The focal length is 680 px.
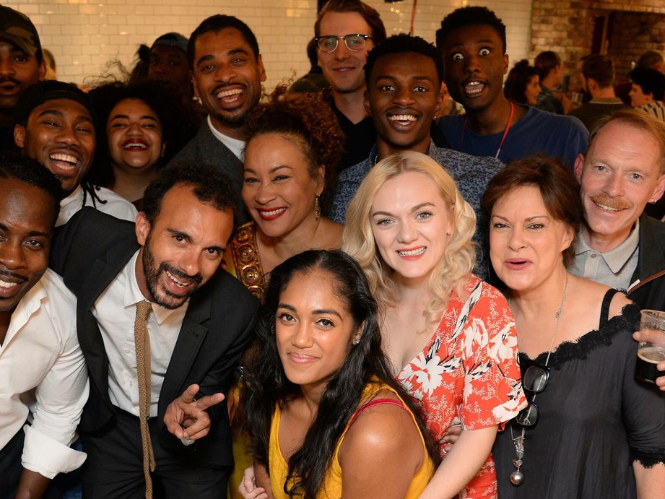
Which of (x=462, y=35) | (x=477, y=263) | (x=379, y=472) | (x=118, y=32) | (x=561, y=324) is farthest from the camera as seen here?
(x=118, y=32)

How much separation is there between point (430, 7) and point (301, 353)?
26.3 feet

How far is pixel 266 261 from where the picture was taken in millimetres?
3006

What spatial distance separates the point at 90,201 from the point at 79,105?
446mm

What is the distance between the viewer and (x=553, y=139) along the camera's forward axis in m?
3.73

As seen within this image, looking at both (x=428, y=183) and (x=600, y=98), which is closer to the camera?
(x=428, y=183)

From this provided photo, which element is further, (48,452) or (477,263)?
(477,263)

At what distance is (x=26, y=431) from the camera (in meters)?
2.56

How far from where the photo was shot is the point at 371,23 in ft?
13.4

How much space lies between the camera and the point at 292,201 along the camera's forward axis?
2.91 metres

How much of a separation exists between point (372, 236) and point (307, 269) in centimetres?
40

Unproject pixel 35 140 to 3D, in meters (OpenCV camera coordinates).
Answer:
(-1.31, -0.48, 2.95)

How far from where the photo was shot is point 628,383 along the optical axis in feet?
7.44

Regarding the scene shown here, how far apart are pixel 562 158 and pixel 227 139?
1.75m

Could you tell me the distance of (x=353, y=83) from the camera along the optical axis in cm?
396

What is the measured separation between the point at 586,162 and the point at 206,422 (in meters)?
1.74

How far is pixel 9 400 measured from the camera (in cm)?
240

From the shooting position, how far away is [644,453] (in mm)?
2304

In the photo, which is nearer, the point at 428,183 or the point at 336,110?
the point at 428,183

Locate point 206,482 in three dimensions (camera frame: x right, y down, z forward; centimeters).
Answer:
(-51, 95, 274)

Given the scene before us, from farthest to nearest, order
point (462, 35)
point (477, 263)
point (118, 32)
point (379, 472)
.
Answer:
point (118, 32), point (462, 35), point (477, 263), point (379, 472)

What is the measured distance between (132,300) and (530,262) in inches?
56.5

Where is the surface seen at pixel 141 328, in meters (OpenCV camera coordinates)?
(-0.68, 0.28, 2.40)
